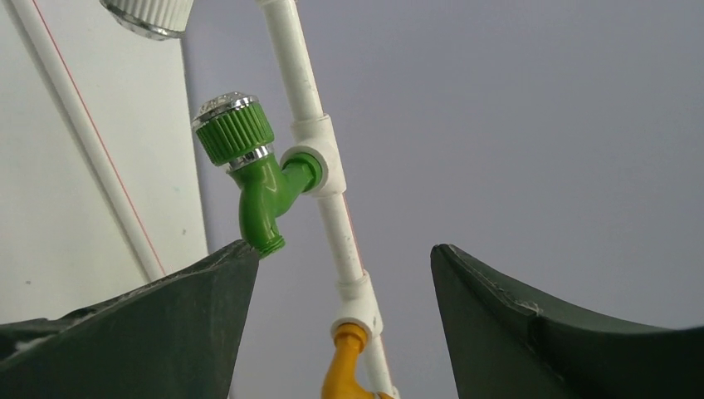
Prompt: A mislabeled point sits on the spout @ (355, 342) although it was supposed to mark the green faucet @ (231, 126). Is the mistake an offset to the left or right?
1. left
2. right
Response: 2

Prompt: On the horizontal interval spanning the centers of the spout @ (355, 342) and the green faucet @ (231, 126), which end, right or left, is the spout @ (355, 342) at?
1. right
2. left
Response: 1

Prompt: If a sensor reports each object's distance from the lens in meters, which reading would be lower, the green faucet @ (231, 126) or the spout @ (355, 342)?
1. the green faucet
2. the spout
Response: 1

